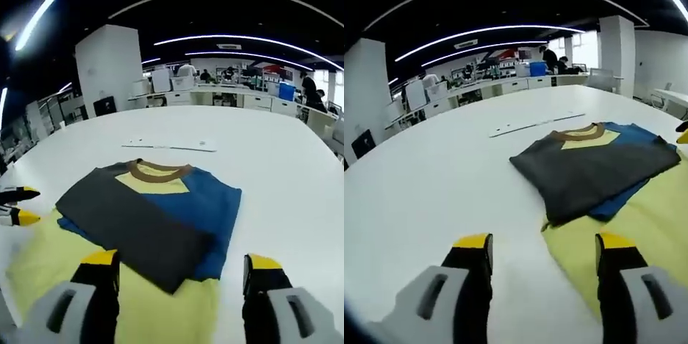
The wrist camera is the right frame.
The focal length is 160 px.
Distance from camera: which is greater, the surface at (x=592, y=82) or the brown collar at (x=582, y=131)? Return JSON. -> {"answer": "surface at (x=592, y=82)"}
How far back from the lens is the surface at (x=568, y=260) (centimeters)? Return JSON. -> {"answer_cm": 12.6}
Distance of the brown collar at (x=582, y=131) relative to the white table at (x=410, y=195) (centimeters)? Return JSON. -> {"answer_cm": 40.5}
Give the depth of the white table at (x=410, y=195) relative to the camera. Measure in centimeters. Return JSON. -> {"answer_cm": 26.9}
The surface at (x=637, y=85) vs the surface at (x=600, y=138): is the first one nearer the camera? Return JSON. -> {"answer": false}
